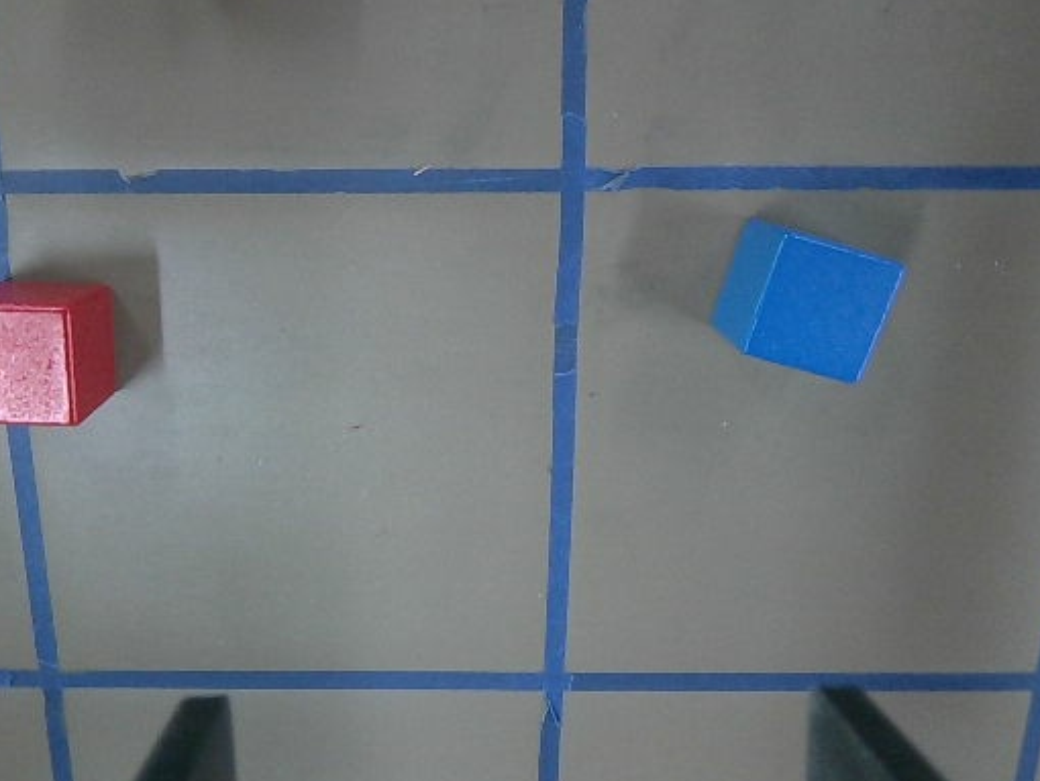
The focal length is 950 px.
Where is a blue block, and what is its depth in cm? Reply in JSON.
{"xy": [804, 304], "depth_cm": 35.7}
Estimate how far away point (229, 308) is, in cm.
41.3
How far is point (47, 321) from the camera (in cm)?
36.5
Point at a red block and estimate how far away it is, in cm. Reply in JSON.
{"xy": [29, 341], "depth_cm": 36.7}
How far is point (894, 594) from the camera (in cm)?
44.5
